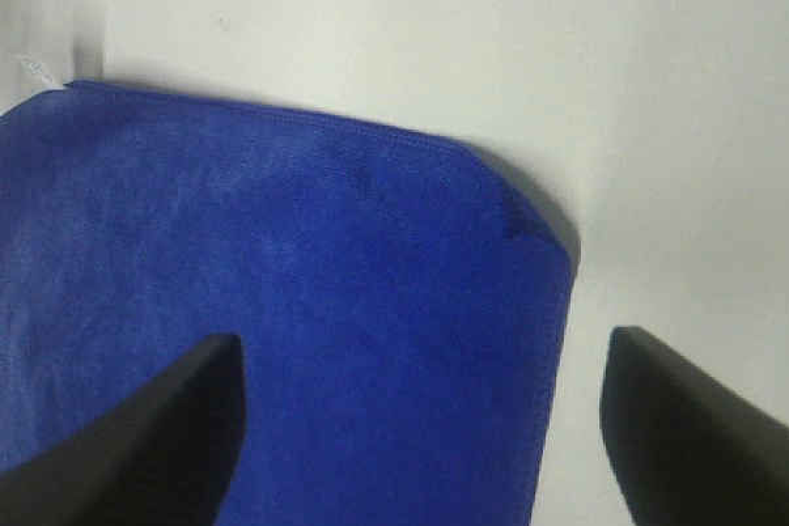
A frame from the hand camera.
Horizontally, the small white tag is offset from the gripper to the left.
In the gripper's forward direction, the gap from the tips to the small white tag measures 0.25 meters.
